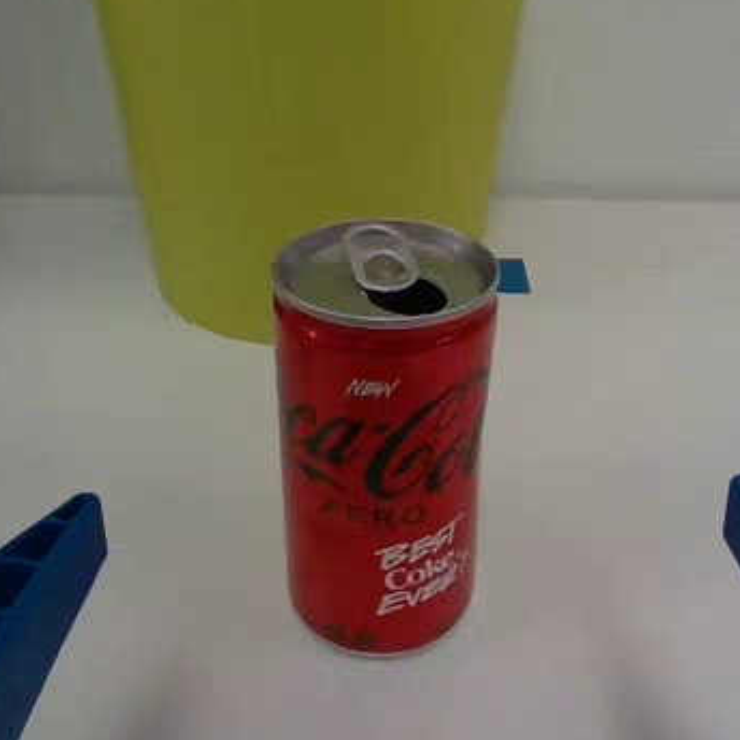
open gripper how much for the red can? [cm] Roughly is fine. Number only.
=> 5
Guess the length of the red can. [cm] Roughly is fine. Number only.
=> 11
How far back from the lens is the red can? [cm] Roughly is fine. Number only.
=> 18
